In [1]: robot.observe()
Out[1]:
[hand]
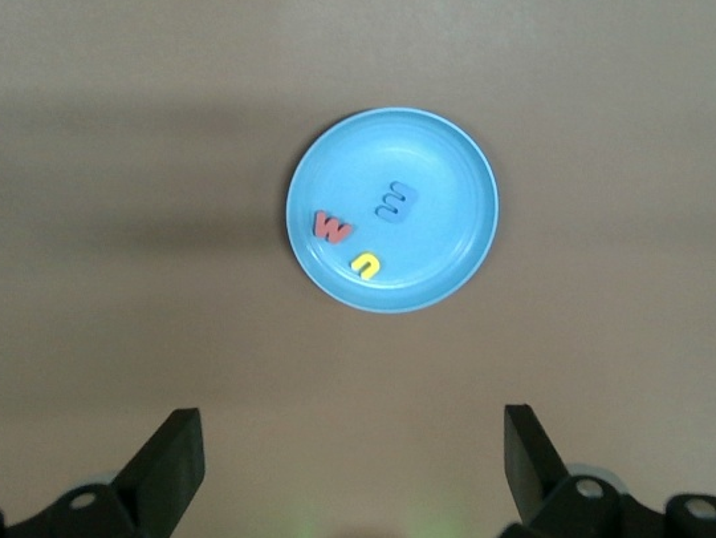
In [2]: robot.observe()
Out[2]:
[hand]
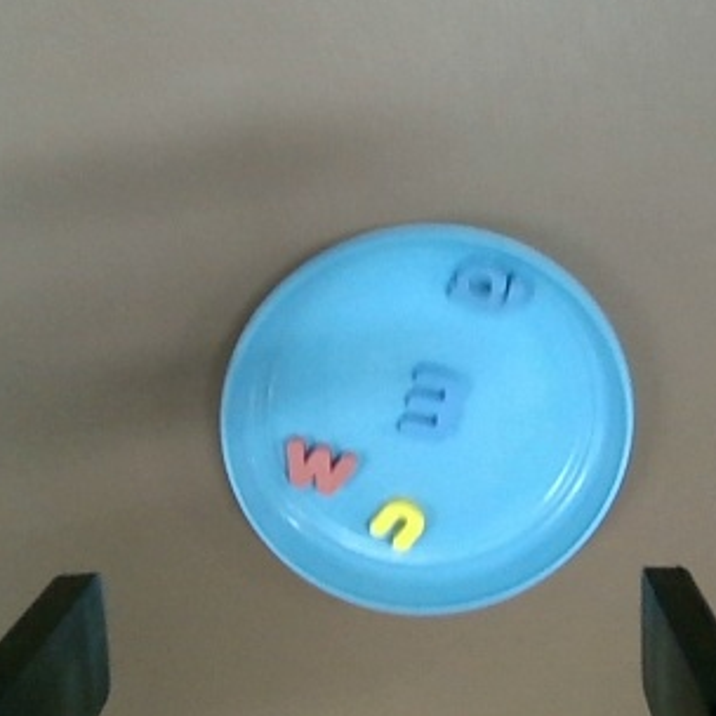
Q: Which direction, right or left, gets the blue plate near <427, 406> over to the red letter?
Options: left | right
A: left
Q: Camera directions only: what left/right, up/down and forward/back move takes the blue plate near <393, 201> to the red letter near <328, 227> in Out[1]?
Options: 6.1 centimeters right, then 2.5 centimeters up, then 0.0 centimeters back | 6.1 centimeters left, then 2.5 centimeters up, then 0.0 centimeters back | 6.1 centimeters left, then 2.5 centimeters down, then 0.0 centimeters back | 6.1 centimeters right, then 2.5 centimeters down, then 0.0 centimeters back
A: 6.1 centimeters left, then 2.5 centimeters down, then 0.0 centimeters back
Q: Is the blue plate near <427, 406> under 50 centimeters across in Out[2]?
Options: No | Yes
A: Yes
